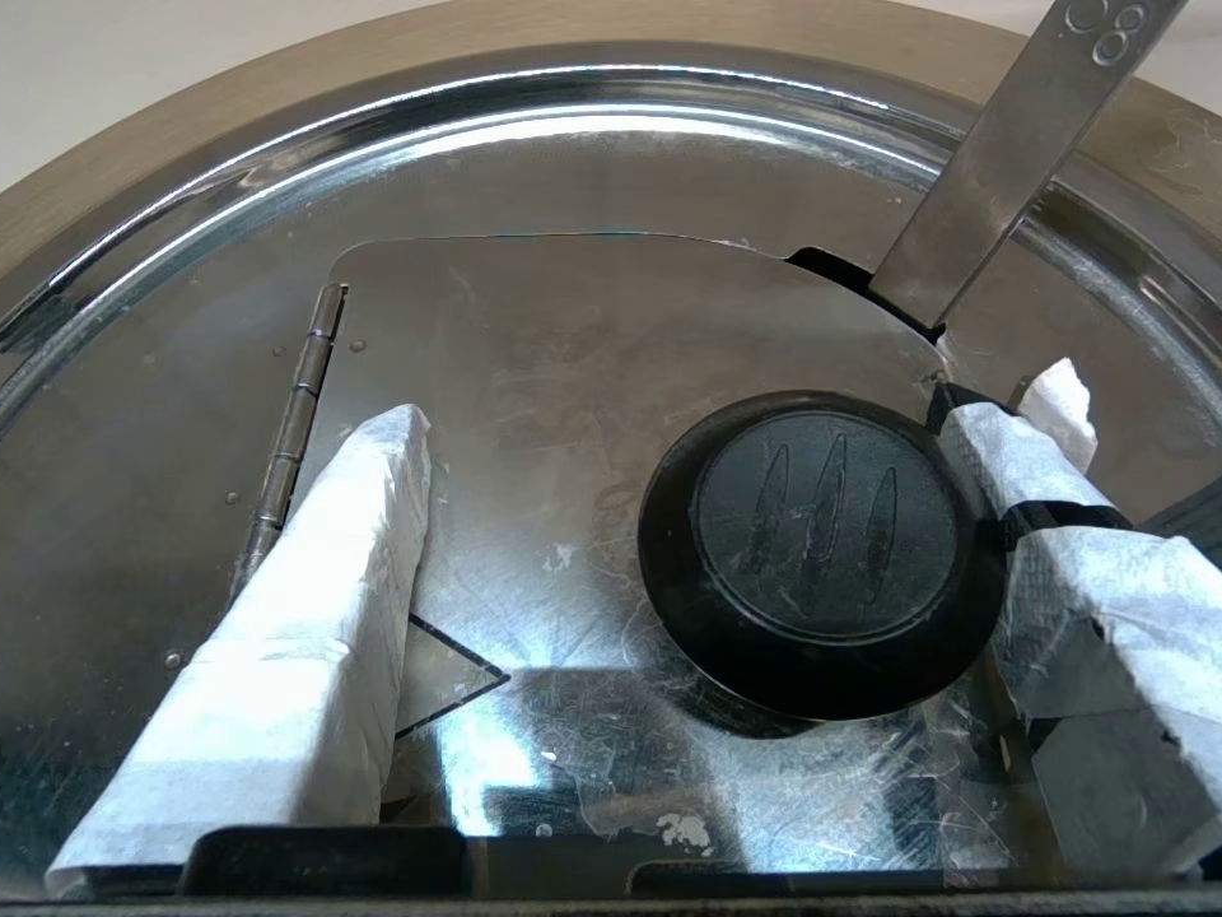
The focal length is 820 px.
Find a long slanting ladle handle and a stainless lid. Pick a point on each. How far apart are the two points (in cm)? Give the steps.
Long slanting ladle handle: at (1007, 140), depth ≈ 12.0 cm
Stainless lid: at (587, 331), depth ≈ 13.4 cm
Difference across the image ≈ 6.7 cm
Depth difference = 13.4 − 12.0 = 1.4 cm
Distance = √(difference across the image² + depth difference²) = √(6.7² + 1.4²) = 6.8 cm
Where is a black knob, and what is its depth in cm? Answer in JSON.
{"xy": [822, 536], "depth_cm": 9.3}
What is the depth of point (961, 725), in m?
0.10
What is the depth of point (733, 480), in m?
0.10
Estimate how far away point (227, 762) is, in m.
0.07
